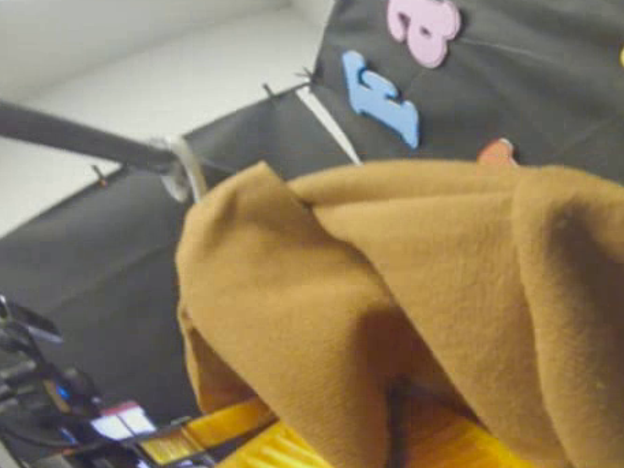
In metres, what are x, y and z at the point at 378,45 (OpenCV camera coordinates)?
(0.136, -0.495, 0.845)

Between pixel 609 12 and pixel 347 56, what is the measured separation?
691mm

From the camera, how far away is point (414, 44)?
756mm

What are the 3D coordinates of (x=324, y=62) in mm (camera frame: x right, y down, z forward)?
(18, -529, 1026)

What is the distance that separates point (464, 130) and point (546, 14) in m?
0.363

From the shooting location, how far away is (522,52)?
20.78 inches

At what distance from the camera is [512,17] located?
489 millimetres

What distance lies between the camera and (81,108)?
52.09 inches

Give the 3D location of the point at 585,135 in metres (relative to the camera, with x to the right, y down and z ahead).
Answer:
(0.422, -0.189, 0.530)

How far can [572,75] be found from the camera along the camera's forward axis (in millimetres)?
471

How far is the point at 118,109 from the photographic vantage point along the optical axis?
1350 millimetres

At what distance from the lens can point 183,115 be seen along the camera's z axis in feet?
4.566

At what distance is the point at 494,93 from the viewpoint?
2.158 feet

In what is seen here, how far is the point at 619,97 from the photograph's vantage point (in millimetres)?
419
